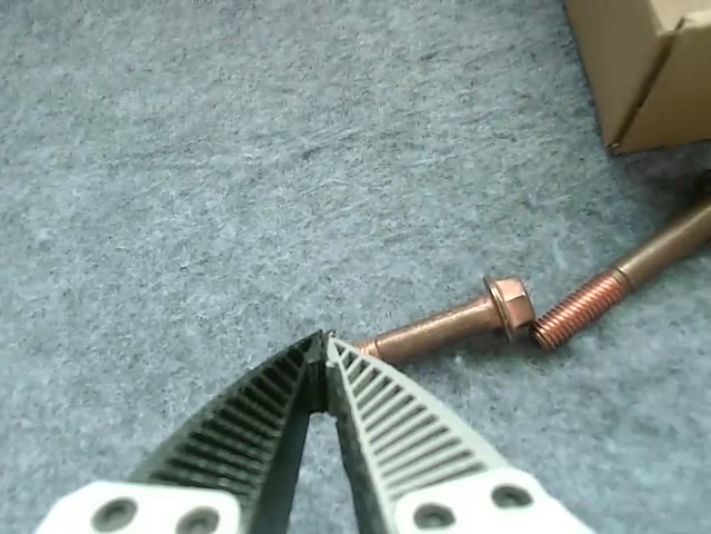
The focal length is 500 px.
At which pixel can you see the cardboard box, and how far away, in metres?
[650, 67], 0.126 metres

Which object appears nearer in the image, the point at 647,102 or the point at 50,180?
the point at 647,102

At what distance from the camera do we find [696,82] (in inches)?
5.09

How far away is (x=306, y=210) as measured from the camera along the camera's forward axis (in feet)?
0.599

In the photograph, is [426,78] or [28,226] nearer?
[426,78]

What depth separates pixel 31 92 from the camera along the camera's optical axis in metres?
0.238

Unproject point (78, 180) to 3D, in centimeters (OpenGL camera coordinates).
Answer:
(-11.7, 3.6, -21.3)

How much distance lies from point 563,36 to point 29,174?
22.6cm

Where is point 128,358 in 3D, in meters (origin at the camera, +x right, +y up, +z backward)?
(-0.081, -0.033, -0.179)

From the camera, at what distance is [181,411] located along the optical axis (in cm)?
16.8

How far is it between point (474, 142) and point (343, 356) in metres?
0.097

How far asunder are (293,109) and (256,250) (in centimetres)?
6.0

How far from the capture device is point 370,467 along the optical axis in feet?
0.280

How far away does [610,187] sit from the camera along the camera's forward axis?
0.160m

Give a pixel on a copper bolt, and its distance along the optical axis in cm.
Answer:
[439,330], 14.7 cm

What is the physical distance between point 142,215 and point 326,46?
0.101 metres

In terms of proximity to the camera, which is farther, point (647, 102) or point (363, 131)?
point (363, 131)

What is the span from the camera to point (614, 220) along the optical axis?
157mm

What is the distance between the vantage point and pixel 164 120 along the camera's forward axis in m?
0.213
